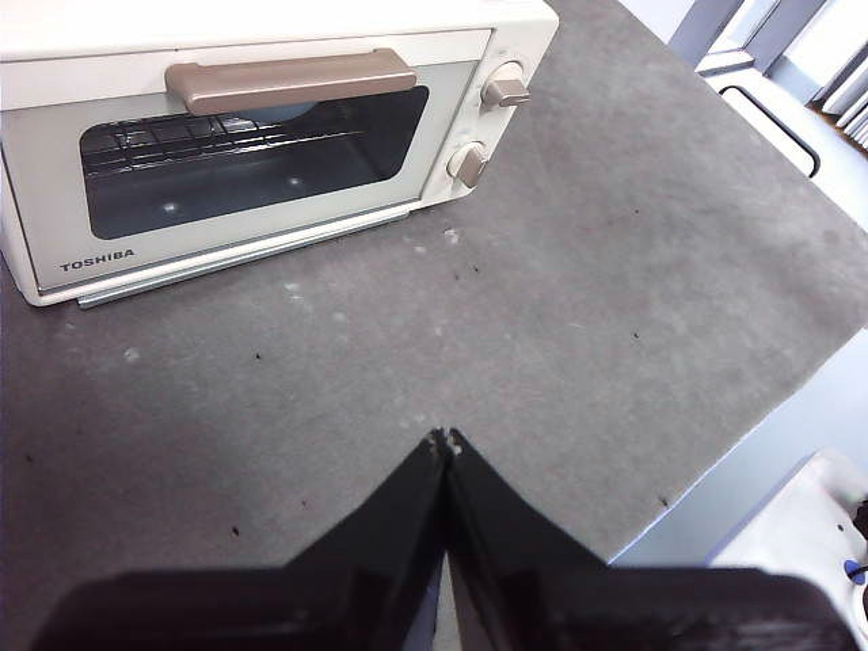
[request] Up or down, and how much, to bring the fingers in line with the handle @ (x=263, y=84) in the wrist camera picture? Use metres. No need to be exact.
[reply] A correction of 0.08 m up.
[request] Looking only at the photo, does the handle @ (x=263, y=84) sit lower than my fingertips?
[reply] No.
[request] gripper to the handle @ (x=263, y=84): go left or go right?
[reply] Easy: left.
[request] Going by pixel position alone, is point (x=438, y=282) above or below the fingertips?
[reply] In the photo, point (x=438, y=282) is above the fingertips.
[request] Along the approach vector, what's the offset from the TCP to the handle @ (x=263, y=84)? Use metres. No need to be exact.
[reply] Around 0.23 m forward.
